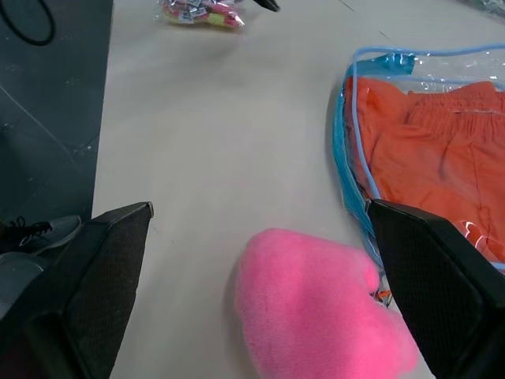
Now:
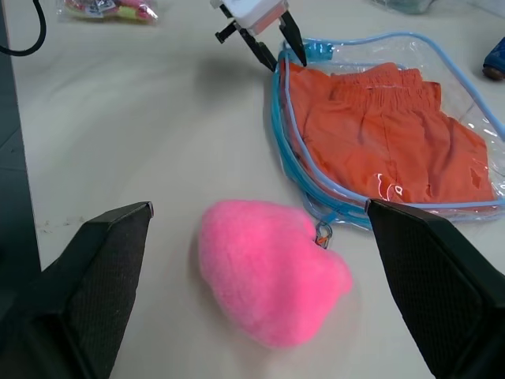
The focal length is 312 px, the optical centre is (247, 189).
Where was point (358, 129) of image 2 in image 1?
[439, 161]
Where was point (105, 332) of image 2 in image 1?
on the gripper
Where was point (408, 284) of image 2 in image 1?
on the gripper
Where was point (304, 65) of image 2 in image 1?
moved
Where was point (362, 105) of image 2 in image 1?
[447, 131]
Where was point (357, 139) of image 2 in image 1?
[435, 171]
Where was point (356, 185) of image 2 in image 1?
hidden
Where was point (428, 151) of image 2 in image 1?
out of view
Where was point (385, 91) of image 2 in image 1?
[478, 116]
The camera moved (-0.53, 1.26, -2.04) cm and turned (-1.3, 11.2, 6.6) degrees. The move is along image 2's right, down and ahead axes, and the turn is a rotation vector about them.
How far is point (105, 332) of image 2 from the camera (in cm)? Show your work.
In image 1: it moves with the camera, so can't triangulate
Depth: about 6.6 cm
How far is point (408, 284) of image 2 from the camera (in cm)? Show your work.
In image 1: it moves with the camera, so can't triangulate
Depth: about 7.6 cm
